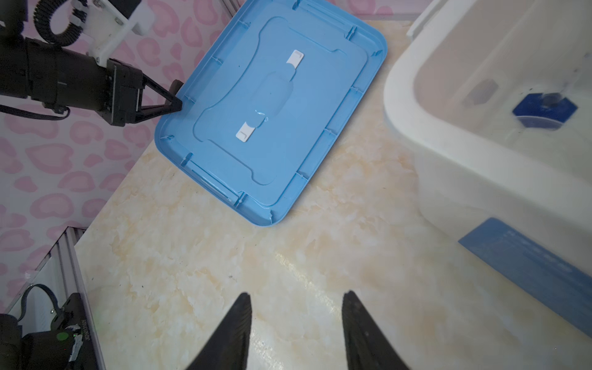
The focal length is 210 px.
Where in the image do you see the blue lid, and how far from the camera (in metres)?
[272, 122], 0.321 metres

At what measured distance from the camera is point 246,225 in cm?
32.0

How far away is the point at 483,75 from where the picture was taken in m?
0.148

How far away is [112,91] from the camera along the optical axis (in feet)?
0.796

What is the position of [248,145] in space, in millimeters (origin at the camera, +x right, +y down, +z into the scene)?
(-71, -57, 320)

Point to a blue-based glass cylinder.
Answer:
[543,109]

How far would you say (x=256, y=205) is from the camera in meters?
0.306

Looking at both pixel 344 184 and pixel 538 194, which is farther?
pixel 344 184

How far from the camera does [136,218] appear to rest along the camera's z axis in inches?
17.37

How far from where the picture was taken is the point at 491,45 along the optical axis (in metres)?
0.132

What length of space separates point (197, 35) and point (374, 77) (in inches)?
21.38

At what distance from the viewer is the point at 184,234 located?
0.367m

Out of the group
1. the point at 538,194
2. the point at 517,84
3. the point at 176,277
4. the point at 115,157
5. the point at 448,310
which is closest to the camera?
the point at 538,194

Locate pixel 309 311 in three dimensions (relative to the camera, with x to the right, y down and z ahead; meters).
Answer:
(0.018, 0.135, 0.239)

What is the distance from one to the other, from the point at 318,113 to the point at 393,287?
0.765 ft

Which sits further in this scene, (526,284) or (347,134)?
(347,134)

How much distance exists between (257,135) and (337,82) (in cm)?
14.3

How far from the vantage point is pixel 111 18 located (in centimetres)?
23.4

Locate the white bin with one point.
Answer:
[449,179]

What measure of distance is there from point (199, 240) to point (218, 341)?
31.5cm
